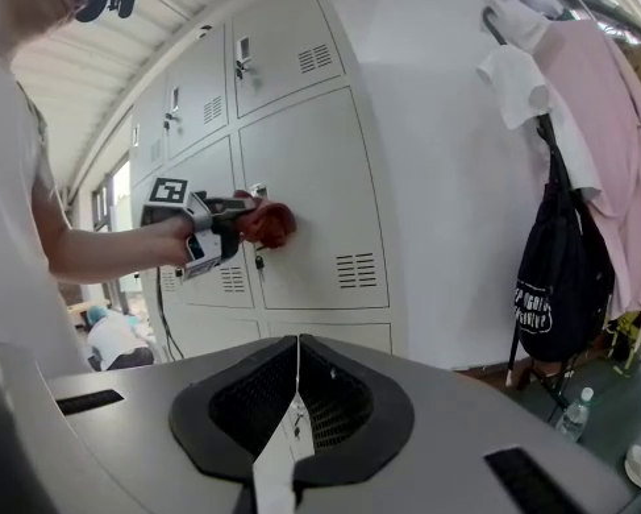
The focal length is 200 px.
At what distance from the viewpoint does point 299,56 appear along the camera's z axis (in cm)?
31.6

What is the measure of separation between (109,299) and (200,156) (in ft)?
12.81

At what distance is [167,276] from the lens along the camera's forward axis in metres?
0.53

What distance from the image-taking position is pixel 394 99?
0.57 meters

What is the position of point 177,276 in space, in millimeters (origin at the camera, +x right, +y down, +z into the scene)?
(-403, 61, 478)

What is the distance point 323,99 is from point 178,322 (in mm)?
749

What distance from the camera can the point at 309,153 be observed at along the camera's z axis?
0.35m

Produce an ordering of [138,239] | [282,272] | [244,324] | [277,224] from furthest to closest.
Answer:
[244,324], [282,272], [277,224], [138,239]

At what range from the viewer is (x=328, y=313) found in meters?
0.39

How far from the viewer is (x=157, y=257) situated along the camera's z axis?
0.22 metres

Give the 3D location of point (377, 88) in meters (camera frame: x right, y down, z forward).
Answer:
(0.226, -0.602, 0.581)

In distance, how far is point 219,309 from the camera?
18.75 inches

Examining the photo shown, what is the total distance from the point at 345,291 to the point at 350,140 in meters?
0.28

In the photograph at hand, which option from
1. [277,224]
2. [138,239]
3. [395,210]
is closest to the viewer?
[138,239]

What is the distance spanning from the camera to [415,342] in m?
0.68

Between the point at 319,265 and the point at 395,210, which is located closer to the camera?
the point at 395,210

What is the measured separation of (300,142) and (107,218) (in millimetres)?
3873

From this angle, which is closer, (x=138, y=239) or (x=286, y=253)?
(x=138, y=239)

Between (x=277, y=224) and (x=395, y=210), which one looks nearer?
(x=395, y=210)

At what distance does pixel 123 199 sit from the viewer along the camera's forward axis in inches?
75.26

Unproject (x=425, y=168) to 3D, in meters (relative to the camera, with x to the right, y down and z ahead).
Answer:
(0.347, -0.279, 0.581)

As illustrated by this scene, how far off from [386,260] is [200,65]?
75.7 centimetres

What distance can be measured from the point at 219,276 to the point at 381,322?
38.4cm
